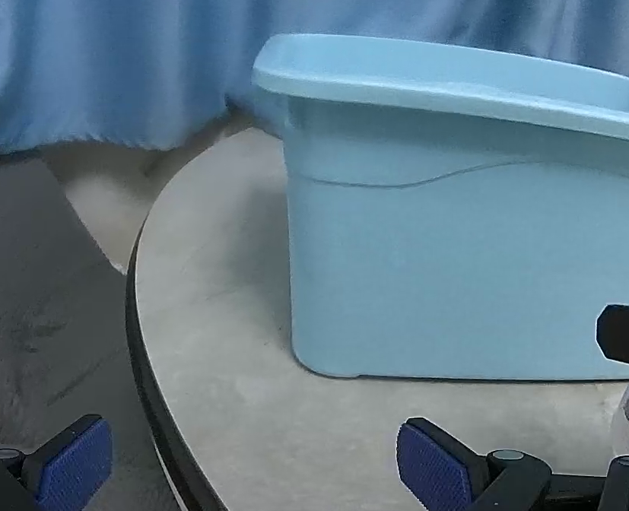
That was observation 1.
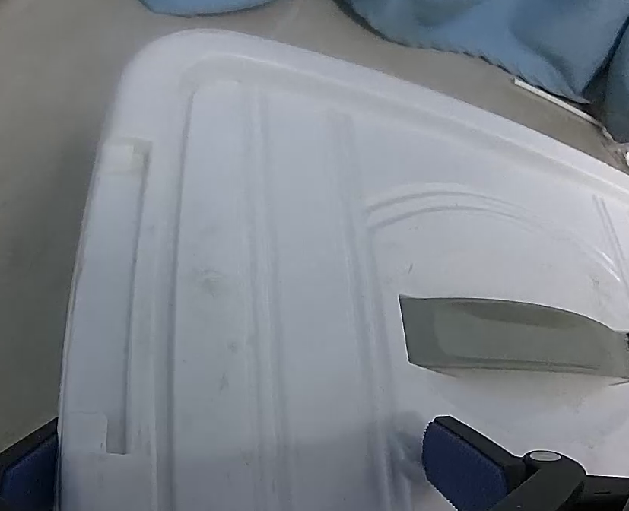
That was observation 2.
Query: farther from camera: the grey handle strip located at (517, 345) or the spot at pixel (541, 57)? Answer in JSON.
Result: {"value": "spot at pixel (541, 57)"}
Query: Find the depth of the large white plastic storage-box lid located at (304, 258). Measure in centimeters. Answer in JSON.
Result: {"value_cm": 16.7}
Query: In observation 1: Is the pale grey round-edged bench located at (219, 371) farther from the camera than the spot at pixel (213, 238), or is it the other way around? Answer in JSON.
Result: {"value": "spot at pixel (213, 238)"}
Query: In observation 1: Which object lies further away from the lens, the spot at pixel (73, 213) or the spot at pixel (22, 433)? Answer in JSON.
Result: {"value": "spot at pixel (73, 213)"}
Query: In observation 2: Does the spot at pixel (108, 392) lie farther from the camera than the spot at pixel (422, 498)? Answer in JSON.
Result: {"value": false}
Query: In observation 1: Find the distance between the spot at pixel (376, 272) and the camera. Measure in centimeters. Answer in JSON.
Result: {"value_cm": 29.2}
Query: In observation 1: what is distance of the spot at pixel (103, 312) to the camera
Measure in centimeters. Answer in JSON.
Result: {"value_cm": 88.4}
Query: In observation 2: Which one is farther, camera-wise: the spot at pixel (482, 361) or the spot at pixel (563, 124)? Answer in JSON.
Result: {"value": "spot at pixel (563, 124)"}
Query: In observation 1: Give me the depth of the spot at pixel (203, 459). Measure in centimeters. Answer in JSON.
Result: {"value_cm": 27.2}
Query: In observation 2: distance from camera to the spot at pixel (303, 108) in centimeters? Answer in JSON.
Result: {"value_cm": 20.5}
